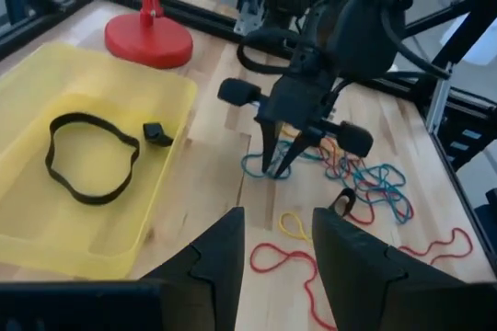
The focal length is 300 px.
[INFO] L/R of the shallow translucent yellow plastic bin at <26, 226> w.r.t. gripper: left
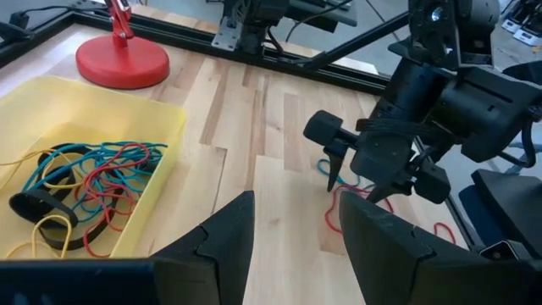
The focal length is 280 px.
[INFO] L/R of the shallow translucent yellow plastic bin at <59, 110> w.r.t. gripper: left
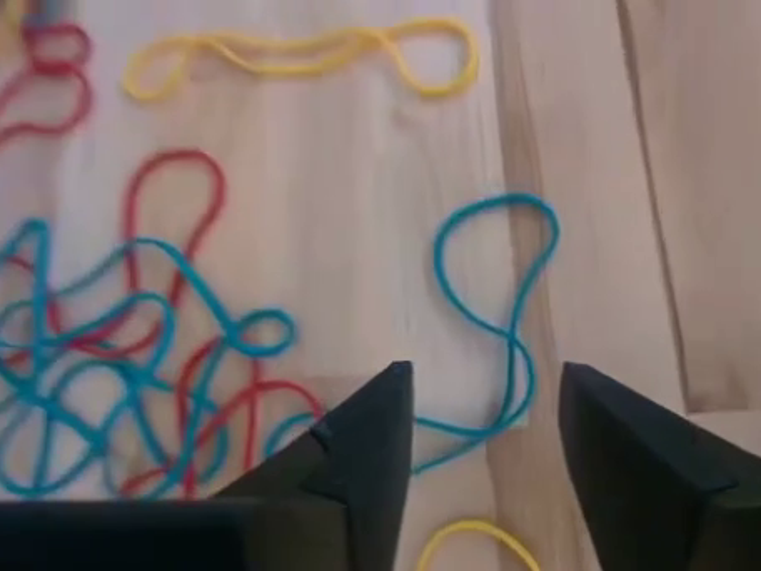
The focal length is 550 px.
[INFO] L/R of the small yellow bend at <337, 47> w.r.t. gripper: left
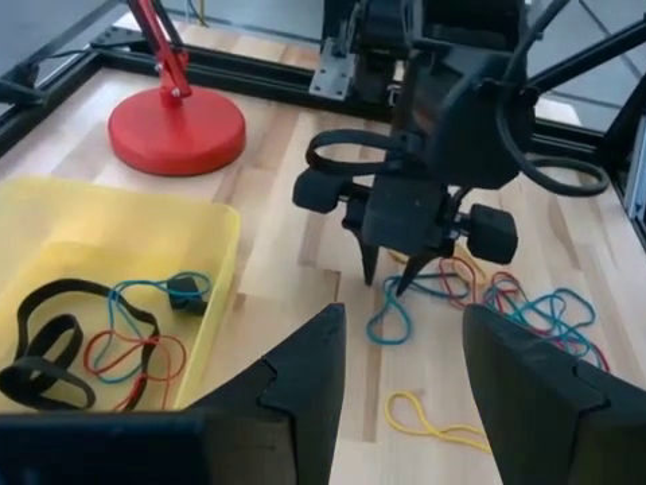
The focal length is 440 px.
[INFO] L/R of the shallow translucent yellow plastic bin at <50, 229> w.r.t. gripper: left
